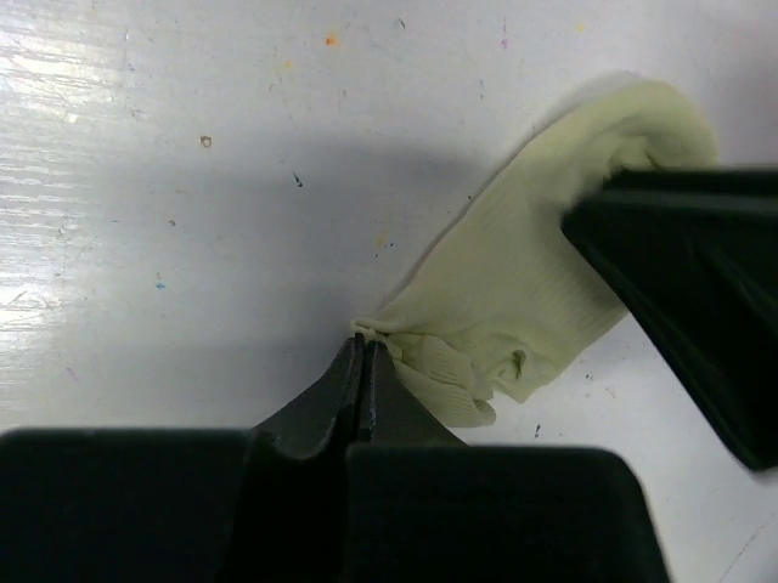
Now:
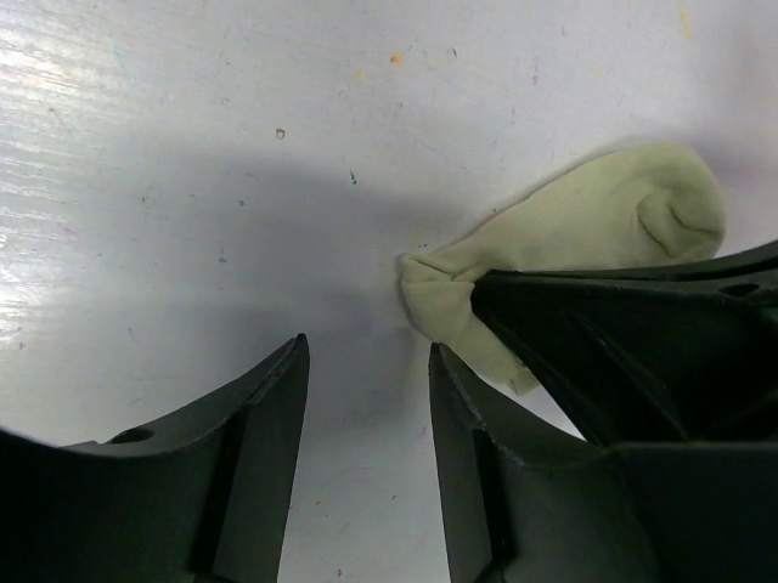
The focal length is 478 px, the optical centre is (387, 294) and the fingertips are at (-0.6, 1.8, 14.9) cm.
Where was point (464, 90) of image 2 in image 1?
[419, 66]
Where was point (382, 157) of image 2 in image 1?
[329, 153]
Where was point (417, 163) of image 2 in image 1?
[372, 155]
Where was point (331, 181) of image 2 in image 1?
[272, 187]
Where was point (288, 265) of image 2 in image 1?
[236, 283]
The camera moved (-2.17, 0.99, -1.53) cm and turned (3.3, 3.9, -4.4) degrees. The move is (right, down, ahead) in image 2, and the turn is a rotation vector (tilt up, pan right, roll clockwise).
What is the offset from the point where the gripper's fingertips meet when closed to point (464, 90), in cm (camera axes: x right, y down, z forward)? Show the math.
In image 1: (419, 66)
Lens distortion: small
With the camera's turn undone = (419, 66) rotated by (-3.3, -3.9, 4.4) degrees = (402, 101)
Parallax in x = 402 - 464 = -62 px
Pixels from centre = 402 - 387 = 15 px
Depth = (focal length * move right - pixels from centre * move ahead) / parallax = (478 * (-2.17) - 15 * (-1.53)) / (-62) = (-1037.26 - (-22.95)) / (-62) = -1014.31 / (-62) = 16.4 cm
Right of the camera = (x - centre x) * depth / focal length = (464 - 387) * 16.4 / 478 = 2.6 cm
Down from the camera = (y - centre y) * depth / focal length = (90 - 294) * 16.4 / 478 = -7.0 cm
From the fingertips = (right, down, depth) - fingertips = (2.6, -7.0, 16.4) - (-0.6, 1.8, 14.9) = (3.2, -8.8, 1.5) cm
Would closing now pinch that exact spot? no
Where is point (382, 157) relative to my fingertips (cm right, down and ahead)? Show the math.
In image 1: (329, 153)
Lens distortion: small
With the camera's turn undone = (329, 153) rotated by (-3.3, -3.9, 4.4) degrees = (307, 176)
Parallax in x = 307 - 382 = -75 px
Pixels from centre = 307 - 387 = -80 px
Depth = (focal length * move right - pixels from centre * move ahead) / parallax = (478 * (-2.17) - (-80) * (-1.53)) / (-75) = (-1037.26 - 122.4) / (-75) = -1159.66 / (-75) = 15.5 cm
Right of the camera = (x - centre x) * depth / focal length = (382 - 387) * 15.5 / 478 = -0.2 cm
Down from the camera = (y - centre y) * depth / focal length = (157 - 294) * 15.5 / 478 = -4.4 cm
From the fingertips = (right, down, depth) - fingertips = (-0.2, -4.4, 15.5) - (-0.6, 1.8, 14.9) = (0.4, -6.2, 0.6) cm
Would closing now pinch that exact spot? no
